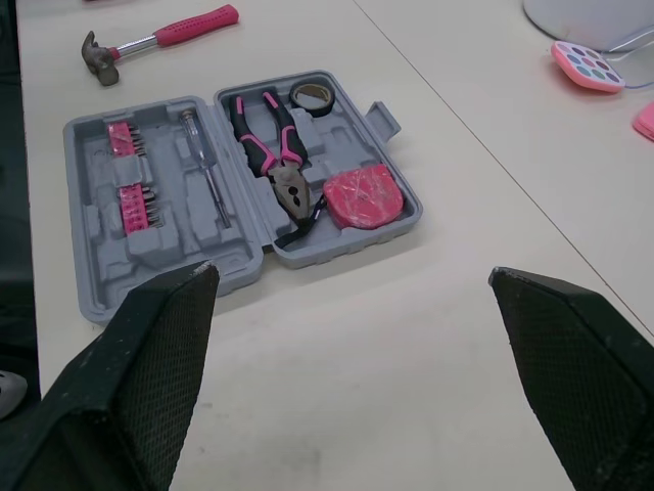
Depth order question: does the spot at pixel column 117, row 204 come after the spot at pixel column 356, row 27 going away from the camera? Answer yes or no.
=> no
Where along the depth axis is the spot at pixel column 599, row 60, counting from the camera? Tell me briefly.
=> It's 44.7 centimeters away.
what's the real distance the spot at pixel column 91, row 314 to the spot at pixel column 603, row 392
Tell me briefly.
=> That's roughly 27.1 centimeters.
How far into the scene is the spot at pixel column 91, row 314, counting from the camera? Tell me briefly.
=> I'd say 25.1 centimeters.
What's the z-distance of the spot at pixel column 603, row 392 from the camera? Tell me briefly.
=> I'd estimate 6.3 centimeters.
